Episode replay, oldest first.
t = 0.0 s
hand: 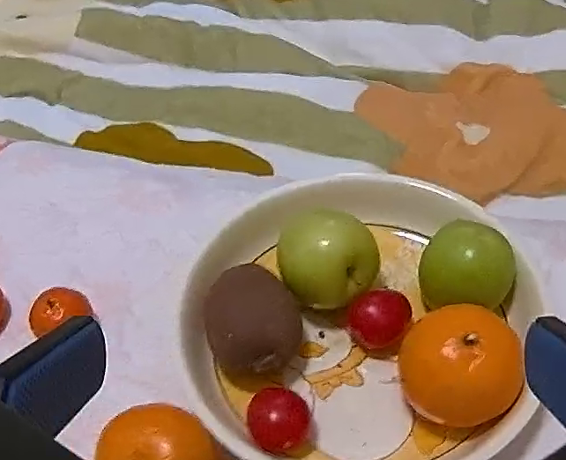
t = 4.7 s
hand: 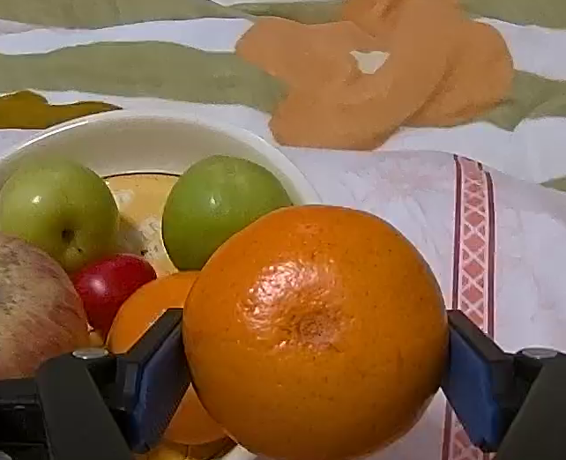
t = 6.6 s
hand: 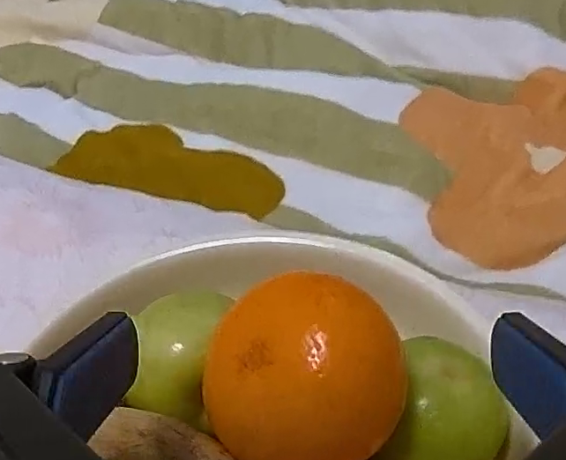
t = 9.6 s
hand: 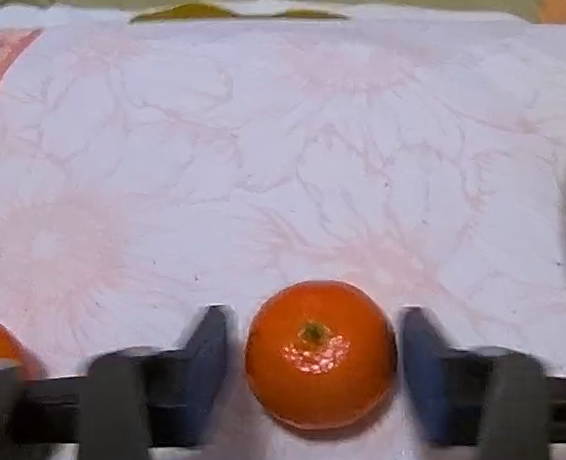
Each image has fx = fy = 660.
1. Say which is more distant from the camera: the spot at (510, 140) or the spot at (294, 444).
the spot at (510, 140)
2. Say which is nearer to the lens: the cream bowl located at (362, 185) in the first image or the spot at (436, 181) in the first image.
the cream bowl located at (362, 185) in the first image
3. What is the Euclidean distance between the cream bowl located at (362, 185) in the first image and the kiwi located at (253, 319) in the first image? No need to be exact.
117 mm
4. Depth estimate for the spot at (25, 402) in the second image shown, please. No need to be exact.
90 mm
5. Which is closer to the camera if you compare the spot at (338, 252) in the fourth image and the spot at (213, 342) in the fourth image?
the spot at (213, 342) in the fourth image
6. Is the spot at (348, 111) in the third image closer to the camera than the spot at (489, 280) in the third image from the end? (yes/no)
no
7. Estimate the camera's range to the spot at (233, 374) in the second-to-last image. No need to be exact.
165 mm
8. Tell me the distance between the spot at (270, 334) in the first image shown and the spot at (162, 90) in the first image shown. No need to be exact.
561 mm
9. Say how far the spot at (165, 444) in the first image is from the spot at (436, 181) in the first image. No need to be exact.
478 mm
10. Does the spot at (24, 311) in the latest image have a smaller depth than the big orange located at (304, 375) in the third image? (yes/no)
no
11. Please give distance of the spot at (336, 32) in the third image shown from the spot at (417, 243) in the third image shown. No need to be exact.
302 mm
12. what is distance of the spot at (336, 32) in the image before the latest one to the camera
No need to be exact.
707 mm
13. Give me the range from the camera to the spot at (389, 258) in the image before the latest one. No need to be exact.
241 mm
